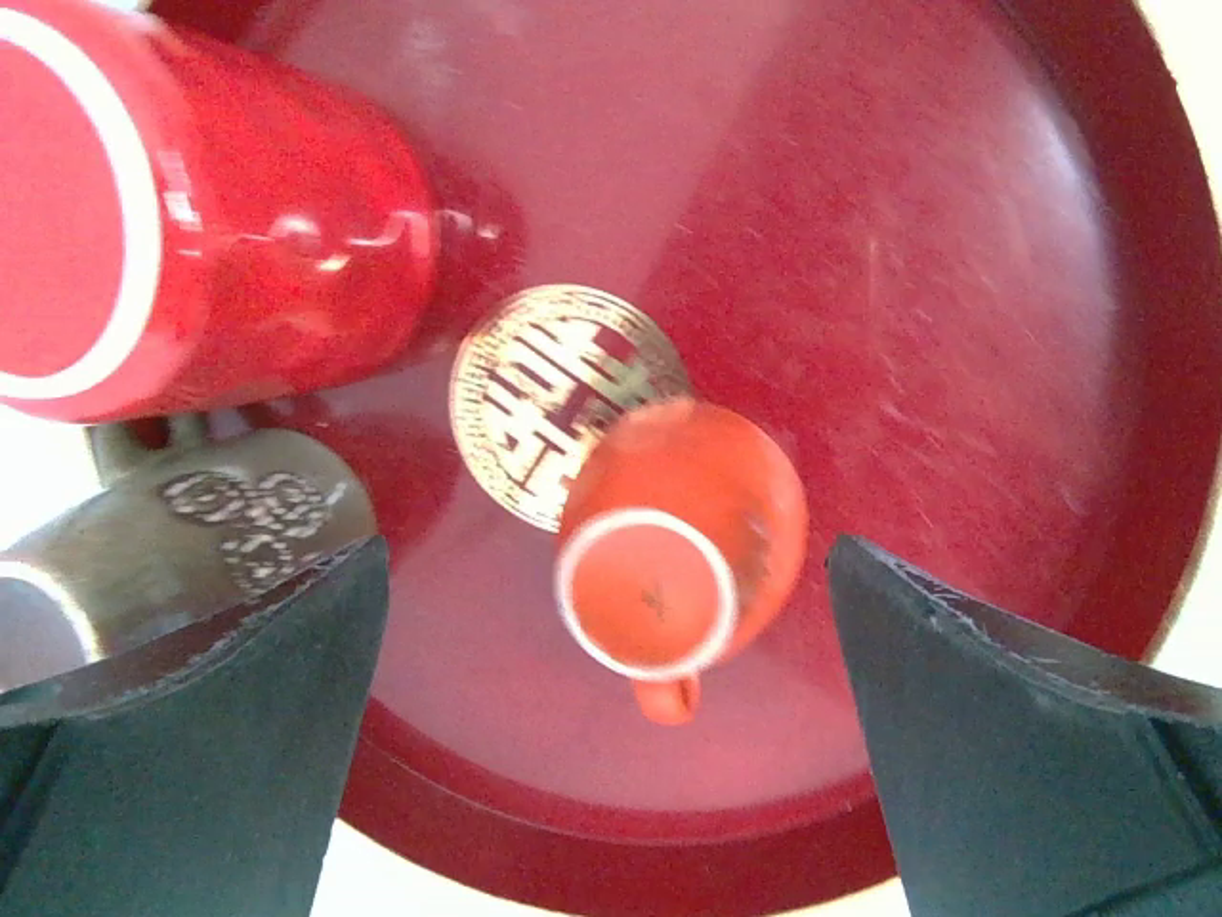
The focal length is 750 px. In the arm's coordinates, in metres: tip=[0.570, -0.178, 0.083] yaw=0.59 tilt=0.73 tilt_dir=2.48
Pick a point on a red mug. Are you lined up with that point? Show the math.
Red mug: pixel (218, 230)
Going straight down, the gripper lands at: (616, 544)
Gap right in the picture ≈ -0.070 m
Gap up in the picture ≈ 0.063 m
Picture right, in the arm's axes = (cos(yaw), sin(yaw)) = (cos(0.59), sin(0.59)) = (0.831, 0.556)
Picture up, in the arm's axes = (-sin(yaw), cos(yaw)) = (-0.556, 0.831)
Move = gap right · picture right + gap up · picture up = -0.070 · (0.831, 0.556) + 0.063 · (-0.556, 0.831) = (-0.093, 0.013) m
New position = tip + move = (0.570, -0.178) + (-0.093, 0.013) = (0.477, -0.165) m
Length of the move = √((-0.093)² + 0.013²) = 0.094 m
Lined up (within 0.02 m)? 0.094 ≥ 0.02, so no
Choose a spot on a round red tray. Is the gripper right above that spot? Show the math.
Round red tray: pixel (913, 230)
Going straight down, the gripper lands at: (616, 544)
Gap right in the picture ≈ 0.059 m
Gap up in the picture ≈ 0.066 m
Picture right, in the arm's axes = (cos(yaw), sin(yaw)) = (cos(0.59), sin(0.59)) = (0.831, 0.556)
Picture up, in the arm's axes = (-sin(yaw), cos(yaw)) = (-0.556, 0.831)
Move = gap right · picture right + gap up · picture up = 0.059 · (0.831, 0.556) + 0.066 · (-0.556, 0.831) = (0.012, 0.088) m
New position = tip + move = (0.570, -0.178) + (0.012, 0.088) = (0.582, -0.090) m
Length of the move = √(0.012² + 0.088²) = 0.089 m
Lined up (within 0.02 m)? 0.089 ≥ 0.02, so no
